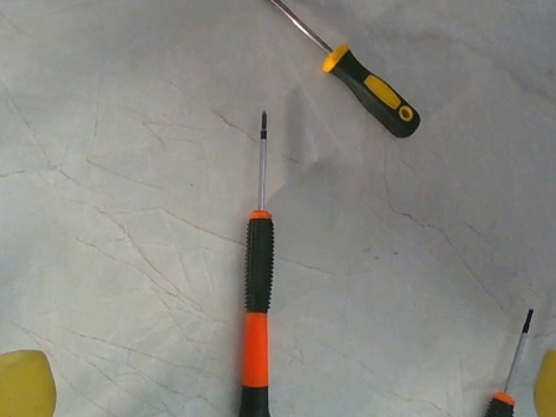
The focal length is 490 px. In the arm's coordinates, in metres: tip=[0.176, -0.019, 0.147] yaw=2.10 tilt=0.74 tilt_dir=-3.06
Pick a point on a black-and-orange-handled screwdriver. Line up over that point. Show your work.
Black-and-orange-handled screwdriver: pixel (258, 317)
Going straight down, the gripper lands at: (181, 329)
Offset right in the picture ~ 0.032 m
Offset up in the picture ~ 0.006 m
Picture right, in the arm's axes = (cos(yaw), sin(yaw)) = (cos(2.10), sin(2.10)) = (-0.505, 0.863)
Picture up, in the arm's axes = (-sin(yaw), cos(yaw)) = (-0.863, -0.505)
Move = offset right * picture right + offset up * picture up = 0.032 * (-0.505, 0.863) + 0.006 * (-0.863, -0.505) = (-0.021, 0.025) m
Goal = tip + move = (0.176, -0.019) + (-0.021, 0.025) = (0.155, 0.006) m
Distance to move = sqrt((-0.021)**2 + 0.025**2) = 0.033 m
Lined up to begin with (within 0.02 m)? 0.033 >= 0.02, so no
